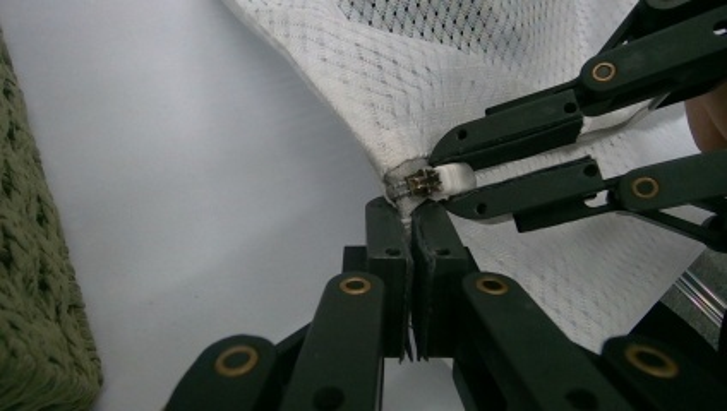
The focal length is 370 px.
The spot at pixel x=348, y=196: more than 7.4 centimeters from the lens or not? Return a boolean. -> True
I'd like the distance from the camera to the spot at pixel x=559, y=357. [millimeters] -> Around 50 millimeters.
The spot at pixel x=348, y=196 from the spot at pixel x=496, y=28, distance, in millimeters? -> Around 124 millimeters.
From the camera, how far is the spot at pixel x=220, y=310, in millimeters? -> Around 124 millimeters.
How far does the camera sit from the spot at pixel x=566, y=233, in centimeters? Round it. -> Around 17 centimeters.
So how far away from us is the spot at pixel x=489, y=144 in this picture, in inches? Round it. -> Around 4 inches.
